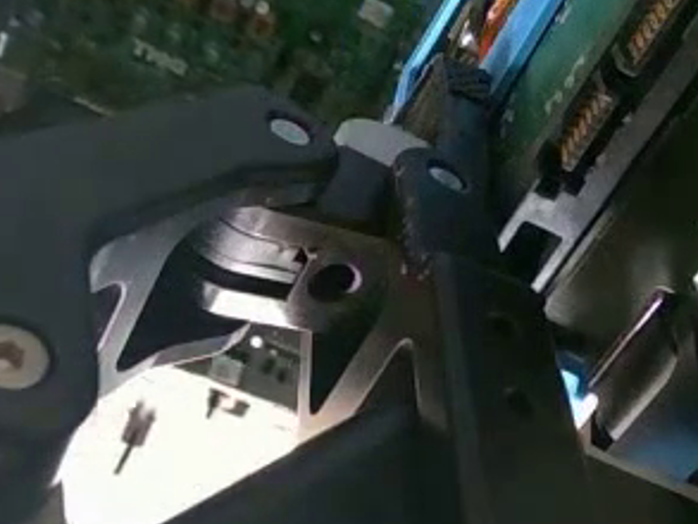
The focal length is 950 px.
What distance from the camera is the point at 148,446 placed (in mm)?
620

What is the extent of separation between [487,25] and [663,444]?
9.6cm

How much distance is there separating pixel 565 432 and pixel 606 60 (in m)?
0.059

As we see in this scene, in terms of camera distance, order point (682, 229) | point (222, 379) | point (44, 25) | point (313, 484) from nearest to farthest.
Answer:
point (313, 484) < point (682, 229) < point (222, 379) < point (44, 25)

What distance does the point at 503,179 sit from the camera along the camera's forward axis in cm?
13.6

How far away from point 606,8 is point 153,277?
0.072m

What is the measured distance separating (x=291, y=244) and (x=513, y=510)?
48 millimetres

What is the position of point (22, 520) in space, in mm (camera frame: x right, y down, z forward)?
(-23, 19, 72)

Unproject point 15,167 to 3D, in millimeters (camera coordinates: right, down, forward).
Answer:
(-30, -9, 89)

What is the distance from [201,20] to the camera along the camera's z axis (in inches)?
17.56

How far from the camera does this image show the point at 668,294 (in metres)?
0.123

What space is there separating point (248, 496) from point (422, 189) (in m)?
0.051

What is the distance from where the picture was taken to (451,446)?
0.246 feet

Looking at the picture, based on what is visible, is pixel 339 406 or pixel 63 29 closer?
pixel 339 406

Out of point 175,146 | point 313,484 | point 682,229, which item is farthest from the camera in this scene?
point 682,229

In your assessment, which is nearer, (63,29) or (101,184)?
(101,184)

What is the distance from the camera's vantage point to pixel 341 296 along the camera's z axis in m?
0.111

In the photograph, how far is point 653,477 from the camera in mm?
88

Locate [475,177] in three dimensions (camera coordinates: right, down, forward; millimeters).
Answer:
(17, -11, 124)

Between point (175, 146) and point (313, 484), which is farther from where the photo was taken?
point (175, 146)

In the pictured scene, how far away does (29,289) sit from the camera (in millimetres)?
78

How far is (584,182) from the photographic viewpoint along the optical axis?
0.126 metres

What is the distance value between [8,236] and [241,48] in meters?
0.384
